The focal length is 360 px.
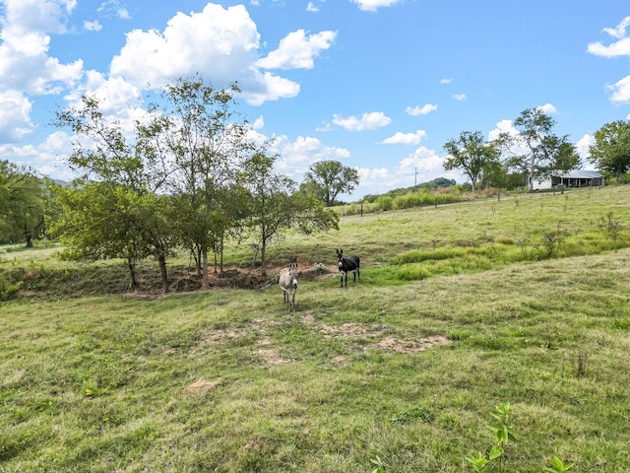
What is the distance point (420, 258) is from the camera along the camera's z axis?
1902 centimetres

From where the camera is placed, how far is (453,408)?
5641 mm

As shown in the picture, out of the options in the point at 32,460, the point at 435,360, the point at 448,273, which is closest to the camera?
the point at 32,460

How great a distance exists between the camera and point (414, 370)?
7.16 metres

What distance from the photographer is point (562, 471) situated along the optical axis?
7.69ft

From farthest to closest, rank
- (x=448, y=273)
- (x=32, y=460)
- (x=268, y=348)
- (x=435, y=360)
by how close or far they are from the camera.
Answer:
1. (x=448, y=273)
2. (x=268, y=348)
3. (x=435, y=360)
4. (x=32, y=460)

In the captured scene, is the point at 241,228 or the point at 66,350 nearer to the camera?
the point at 66,350

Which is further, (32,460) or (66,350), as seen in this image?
(66,350)

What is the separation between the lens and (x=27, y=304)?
1563 centimetres

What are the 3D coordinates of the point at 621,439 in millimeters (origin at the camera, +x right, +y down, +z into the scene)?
(4092, 2713, 4797)

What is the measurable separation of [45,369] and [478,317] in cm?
1083

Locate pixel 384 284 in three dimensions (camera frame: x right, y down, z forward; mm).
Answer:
(2932, 2017, 15188)

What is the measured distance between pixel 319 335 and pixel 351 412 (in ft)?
12.7

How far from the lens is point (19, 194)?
24391 millimetres

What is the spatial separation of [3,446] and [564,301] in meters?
13.2

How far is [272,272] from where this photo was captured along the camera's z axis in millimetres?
19141

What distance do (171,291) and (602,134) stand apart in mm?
81743

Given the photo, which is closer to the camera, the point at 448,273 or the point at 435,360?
the point at 435,360

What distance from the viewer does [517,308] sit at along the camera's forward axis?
10.2m

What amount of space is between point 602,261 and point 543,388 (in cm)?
1127

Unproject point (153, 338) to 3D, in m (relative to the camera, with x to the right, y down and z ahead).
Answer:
(-4.56, 2.87, 10.12)

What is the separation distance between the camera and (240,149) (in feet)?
54.7

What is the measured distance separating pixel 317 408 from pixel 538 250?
15714 millimetres
